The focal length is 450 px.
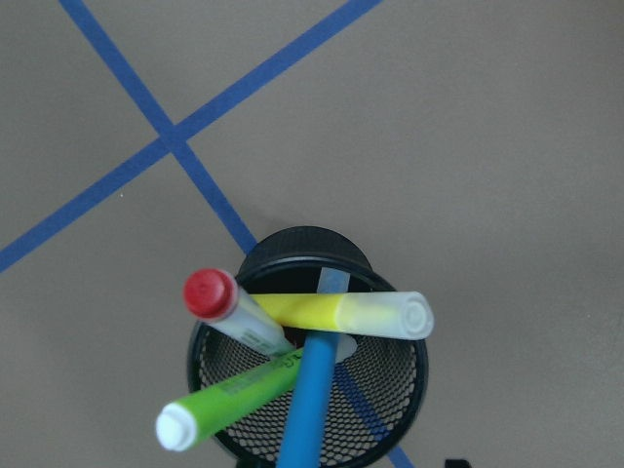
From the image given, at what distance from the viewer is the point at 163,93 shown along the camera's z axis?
0.239 m

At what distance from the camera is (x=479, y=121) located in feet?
0.802

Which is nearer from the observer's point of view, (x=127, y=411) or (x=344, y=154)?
(x=344, y=154)

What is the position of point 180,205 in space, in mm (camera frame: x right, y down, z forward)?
(-73, -15, 249)

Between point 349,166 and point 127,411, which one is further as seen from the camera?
point 127,411

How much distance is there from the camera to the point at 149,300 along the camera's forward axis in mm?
258

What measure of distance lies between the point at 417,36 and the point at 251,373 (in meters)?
0.189

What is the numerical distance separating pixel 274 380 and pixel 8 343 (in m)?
0.193

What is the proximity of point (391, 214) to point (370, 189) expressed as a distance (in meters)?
0.018

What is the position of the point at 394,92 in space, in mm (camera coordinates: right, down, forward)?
(44, -75, 241)

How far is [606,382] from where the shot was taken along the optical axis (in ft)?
0.888

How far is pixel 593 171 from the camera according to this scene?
25.0 centimetres

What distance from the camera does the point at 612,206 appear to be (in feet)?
0.830

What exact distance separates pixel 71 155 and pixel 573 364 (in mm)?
312

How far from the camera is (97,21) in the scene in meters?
0.232

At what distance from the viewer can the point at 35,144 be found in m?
0.242

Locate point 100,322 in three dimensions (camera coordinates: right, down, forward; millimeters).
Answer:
(-122, 52, 259)

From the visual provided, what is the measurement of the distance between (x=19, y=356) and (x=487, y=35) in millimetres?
319

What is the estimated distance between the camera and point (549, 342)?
26.6cm

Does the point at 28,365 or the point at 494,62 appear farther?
the point at 28,365

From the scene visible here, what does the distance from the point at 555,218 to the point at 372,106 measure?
0.397 feet
